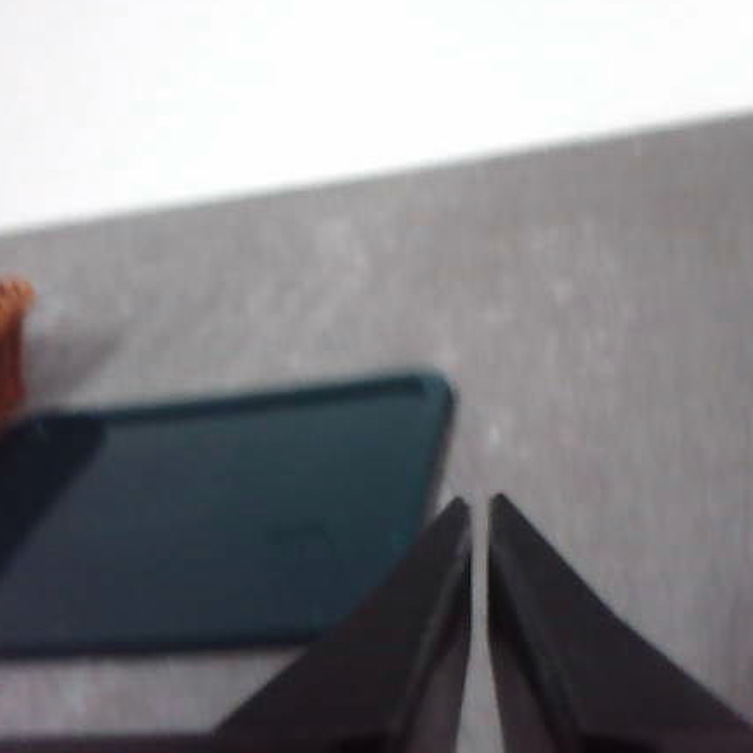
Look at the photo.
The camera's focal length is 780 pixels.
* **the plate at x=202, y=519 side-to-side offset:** left by 4.8 in
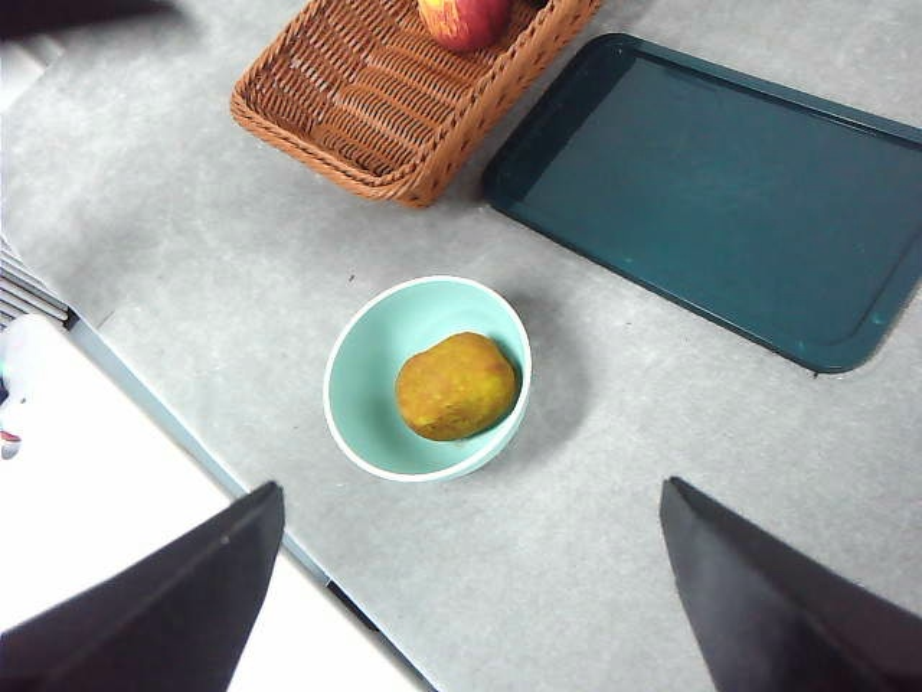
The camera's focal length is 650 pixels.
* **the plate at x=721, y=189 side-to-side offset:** right by 6.1 in
